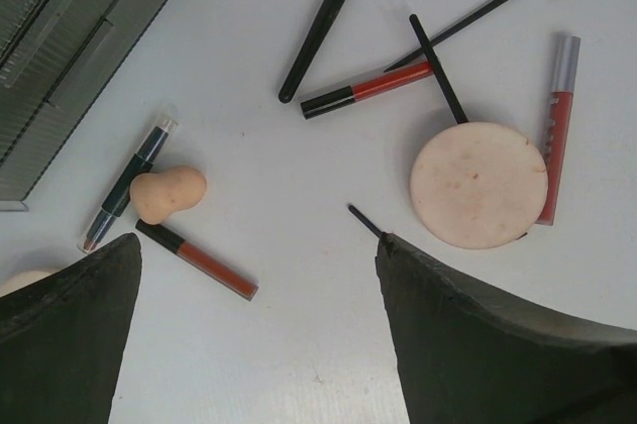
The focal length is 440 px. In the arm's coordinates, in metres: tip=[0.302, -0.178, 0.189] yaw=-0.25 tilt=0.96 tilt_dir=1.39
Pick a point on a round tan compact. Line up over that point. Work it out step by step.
Round tan compact: at (479, 184)
Spot straight below the gripper: (285, 232)
Gap right in the image ≈ 0.133 m
Gap up in the image ≈ 0.032 m
Image right, in the arm's axes = (cos(yaw), sin(yaw)) = (cos(-0.25), sin(-0.25)) = (0.969, -0.247)
Image up, in the arm's axes = (-sin(yaw), cos(yaw)) = (0.247, 0.969)
Move = gap right × image right + gap up × image up = 0.133 × (0.969, -0.247) + 0.032 × (0.247, 0.969) = (0.137, -0.002) m
Goal = tip + move = (0.302, -0.178) + (0.137, -0.002) = (0.439, -0.180) m
Length of the move = √(0.137² + (-0.002)²) = 0.137 m
Lined up already (within 0.02 m)? 0.137 ≥ 0.02, so no
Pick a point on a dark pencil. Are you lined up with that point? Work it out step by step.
Dark pencil: at (431, 56)
Spot straight below the gripper: (285, 232)
Gap right in the image ≈ 0.106 m
Gap up in the image ≈ 0.123 m
Image right, in the arm's axes = (cos(yaw), sin(yaw)) = (cos(-0.25), sin(-0.25)) = (0.969, -0.247)
Image up, in the arm's axes = (-sin(yaw), cos(yaw)) = (0.247, 0.969)
Move = gap right × image right + gap up × image up = 0.106 × (0.969, -0.247) + 0.123 × (0.247, 0.969) = (0.133, 0.093) m
Goal = tip + move = (0.302, -0.178) + (0.133, 0.093) = (0.435, -0.085) m
Length of the move = √(0.133² + 0.093²) = 0.162 m
Lined up (within 0.02 m)? 0.162 ≥ 0.02, so no
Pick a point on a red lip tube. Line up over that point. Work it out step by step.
Red lip tube: at (570, 42)
Spot straight below the gripper: (285, 232)
Gap right in the image ≈ 0.202 m
Gap up in the image ≈ 0.131 m
Image right, in the arm's axes = (cos(yaw), sin(yaw)) = (cos(-0.25), sin(-0.25)) = (0.969, -0.247)
Image up, in the arm's axes = (-sin(yaw), cos(yaw)) = (0.247, 0.969)
Move = gap right × image right + gap up × image up = 0.202 × (0.969, -0.247) + 0.131 × (0.247, 0.969) = (0.228, 0.077) m
Goal = tip + move = (0.302, -0.178) + (0.228, 0.077) = (0.530, -0.101) m
Length of the move = √(0.228² + 0.077²) = 0.241 m
Lined up already (within 0.02 m)? 0.241 ≥ 0.02, so no
